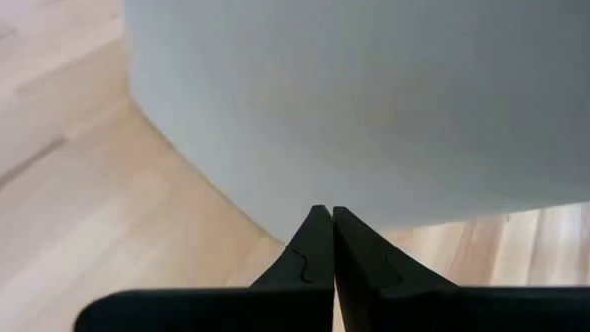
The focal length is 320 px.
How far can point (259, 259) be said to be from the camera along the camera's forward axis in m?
0.227

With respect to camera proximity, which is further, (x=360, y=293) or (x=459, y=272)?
(x=459, y=272)

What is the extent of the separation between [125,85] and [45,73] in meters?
0.044

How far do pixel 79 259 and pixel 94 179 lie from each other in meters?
0.047

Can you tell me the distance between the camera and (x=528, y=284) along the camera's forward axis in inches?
13.86

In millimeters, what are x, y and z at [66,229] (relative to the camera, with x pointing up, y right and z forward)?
(-36, -128, 183)

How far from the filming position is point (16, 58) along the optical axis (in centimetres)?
20.0

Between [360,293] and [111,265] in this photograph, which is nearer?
[360,293]

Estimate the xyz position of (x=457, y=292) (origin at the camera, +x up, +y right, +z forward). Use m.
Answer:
(-0.014, 0.018, 0.035)

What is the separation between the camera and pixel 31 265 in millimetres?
172

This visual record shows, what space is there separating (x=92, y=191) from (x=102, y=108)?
0.183 ft

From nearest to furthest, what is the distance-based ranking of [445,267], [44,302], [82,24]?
1. [44,302]
2. [82,24]
3. [445,267]

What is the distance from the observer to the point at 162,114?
0.687 ft

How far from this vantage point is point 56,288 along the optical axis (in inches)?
6.81

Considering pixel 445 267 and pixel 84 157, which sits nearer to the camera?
pixel 84 157

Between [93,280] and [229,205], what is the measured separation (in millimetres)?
89

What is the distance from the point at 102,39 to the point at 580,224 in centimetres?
61.2

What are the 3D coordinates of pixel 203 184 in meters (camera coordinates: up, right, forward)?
(-0.013, -0.063, 0.226)

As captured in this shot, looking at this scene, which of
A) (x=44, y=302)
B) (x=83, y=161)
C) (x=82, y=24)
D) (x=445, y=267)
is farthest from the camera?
(x=445, y=267)

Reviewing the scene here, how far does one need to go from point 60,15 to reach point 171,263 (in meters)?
0.182

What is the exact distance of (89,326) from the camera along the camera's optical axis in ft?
0.118

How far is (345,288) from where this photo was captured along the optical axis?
8.1 centimetres

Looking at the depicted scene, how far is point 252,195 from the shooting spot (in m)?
0.210
